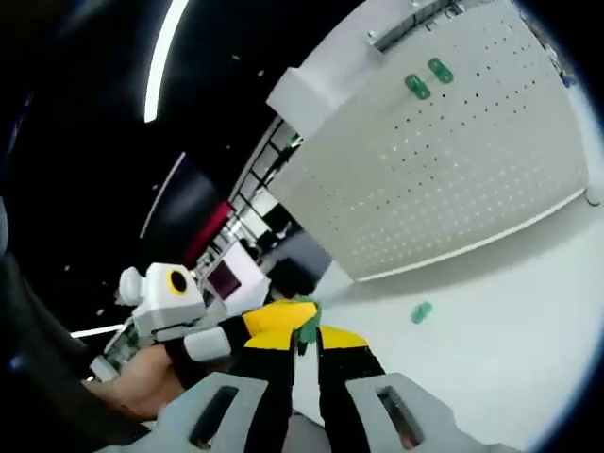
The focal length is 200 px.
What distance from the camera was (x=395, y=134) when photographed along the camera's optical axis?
0.275 meters

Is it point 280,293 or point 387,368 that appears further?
point 280,293

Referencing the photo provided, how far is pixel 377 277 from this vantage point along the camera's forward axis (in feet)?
1.674

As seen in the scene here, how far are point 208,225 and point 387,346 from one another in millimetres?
733

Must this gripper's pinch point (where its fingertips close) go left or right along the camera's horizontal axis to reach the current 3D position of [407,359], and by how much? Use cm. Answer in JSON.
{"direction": "right", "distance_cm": 15.6}

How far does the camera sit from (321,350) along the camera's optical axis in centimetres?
8.3

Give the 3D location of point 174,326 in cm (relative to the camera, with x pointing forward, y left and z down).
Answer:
(13.6, 11.6, 8.2)

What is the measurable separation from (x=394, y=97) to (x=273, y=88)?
313.0cm

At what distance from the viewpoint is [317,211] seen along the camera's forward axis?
18.90 inches

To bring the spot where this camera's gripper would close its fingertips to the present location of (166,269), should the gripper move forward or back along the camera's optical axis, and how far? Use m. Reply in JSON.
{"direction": "forward", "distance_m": 0.030}

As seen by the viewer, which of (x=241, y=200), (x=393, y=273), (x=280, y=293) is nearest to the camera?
(x=393, y=273)

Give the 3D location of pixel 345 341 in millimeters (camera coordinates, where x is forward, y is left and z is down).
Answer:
(86, -20, 52)

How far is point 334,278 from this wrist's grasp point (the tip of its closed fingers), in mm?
593

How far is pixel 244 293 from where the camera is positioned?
0.899m

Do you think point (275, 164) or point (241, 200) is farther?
point (241, 200)

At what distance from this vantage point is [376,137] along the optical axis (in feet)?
0.975

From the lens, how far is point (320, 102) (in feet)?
7.582

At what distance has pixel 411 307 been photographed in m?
0.340

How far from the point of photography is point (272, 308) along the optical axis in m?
0.128

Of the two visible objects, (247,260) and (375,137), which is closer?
(375,137)

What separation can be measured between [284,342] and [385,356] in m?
0.308

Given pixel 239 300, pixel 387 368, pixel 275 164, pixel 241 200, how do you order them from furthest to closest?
pixel 241 200 → pixel 275 164 → pixel 239 300 → pixel 387 368

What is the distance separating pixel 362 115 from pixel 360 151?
6.8 centimetres

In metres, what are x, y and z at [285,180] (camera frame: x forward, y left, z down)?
(0.470, 0.048, -0.127)

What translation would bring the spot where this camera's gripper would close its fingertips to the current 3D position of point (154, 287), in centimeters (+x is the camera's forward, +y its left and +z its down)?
(0.8, 14.5, -0.8)

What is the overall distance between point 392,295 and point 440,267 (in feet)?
0.420

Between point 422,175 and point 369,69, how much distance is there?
8.722 ft
